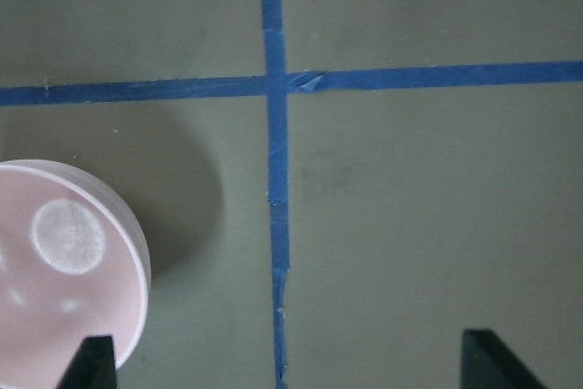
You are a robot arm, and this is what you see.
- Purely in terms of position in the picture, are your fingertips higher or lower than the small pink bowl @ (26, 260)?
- lower
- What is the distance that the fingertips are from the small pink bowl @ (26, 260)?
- 274 mm
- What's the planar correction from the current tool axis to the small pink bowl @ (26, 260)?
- left 160 mm, down 46 mm
